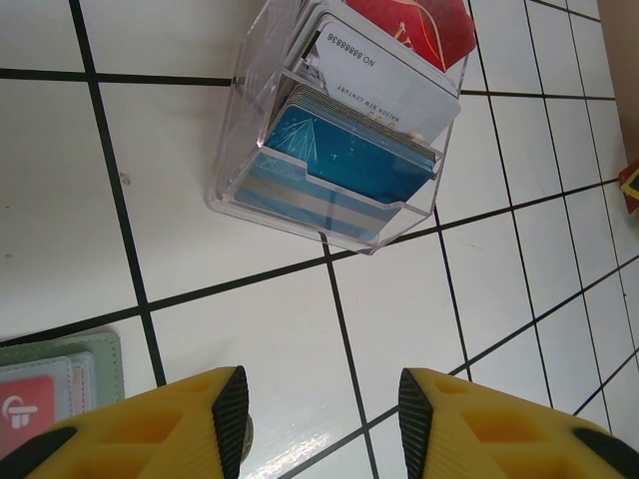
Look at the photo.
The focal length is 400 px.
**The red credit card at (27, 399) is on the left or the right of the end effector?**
left

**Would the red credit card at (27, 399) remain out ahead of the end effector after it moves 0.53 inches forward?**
yes

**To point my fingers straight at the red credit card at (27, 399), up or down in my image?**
down

